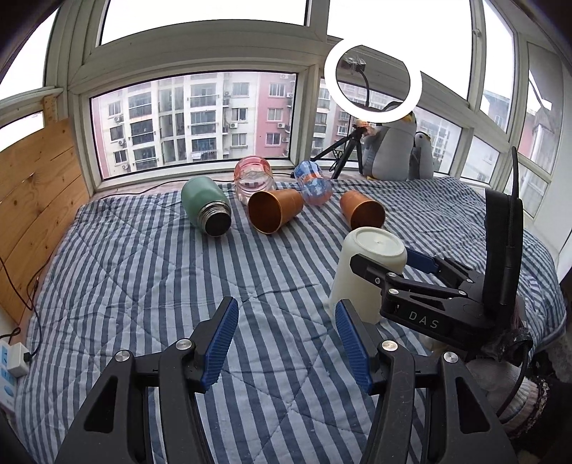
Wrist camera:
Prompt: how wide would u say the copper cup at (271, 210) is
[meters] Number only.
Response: 0.067

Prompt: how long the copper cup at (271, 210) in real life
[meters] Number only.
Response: 0.097

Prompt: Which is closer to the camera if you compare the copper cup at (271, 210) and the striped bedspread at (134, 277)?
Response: striped bedspread

